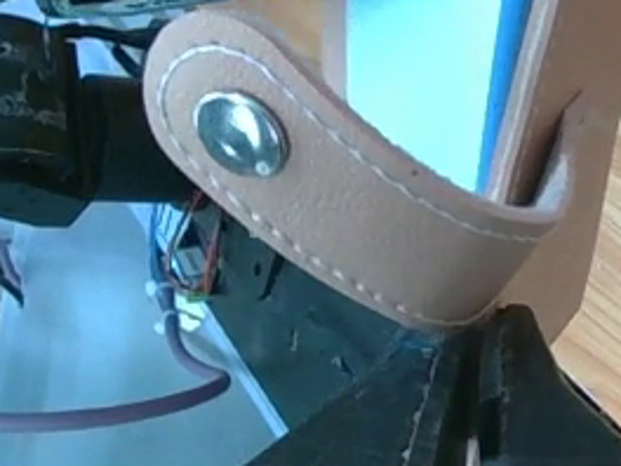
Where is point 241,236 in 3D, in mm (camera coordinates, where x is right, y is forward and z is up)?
(-30, 504, -1)

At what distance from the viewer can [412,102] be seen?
207 mm

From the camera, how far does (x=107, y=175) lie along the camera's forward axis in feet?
1.63

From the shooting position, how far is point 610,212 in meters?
0.30

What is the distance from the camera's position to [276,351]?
0.48 meters

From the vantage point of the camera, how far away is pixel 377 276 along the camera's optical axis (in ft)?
0.42

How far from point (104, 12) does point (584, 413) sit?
0.16 metres

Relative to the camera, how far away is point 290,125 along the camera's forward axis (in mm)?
123

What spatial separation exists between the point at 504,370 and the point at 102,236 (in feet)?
2.00

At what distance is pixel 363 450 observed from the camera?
0.303ft

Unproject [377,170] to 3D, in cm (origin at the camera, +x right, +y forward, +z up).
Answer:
(0.8, 12.0, 0.7)

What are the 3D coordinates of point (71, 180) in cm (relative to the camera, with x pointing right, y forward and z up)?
(-10.1, 47.4, 2.4)

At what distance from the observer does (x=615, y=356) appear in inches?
11.86

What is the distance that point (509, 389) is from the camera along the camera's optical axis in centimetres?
10.5
